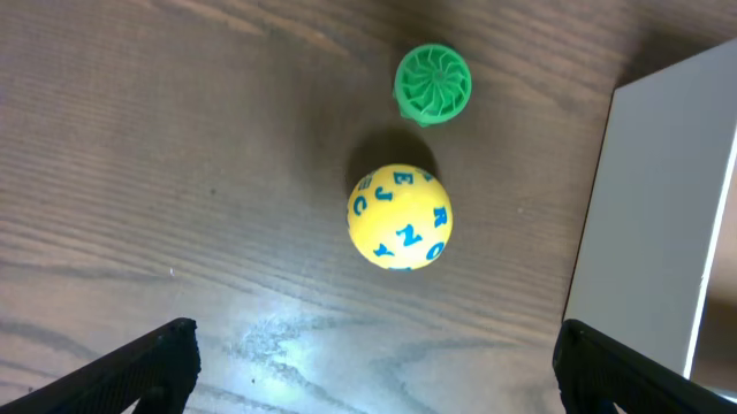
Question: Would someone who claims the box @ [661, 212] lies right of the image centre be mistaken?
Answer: no

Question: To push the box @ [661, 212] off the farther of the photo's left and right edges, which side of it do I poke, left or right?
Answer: right

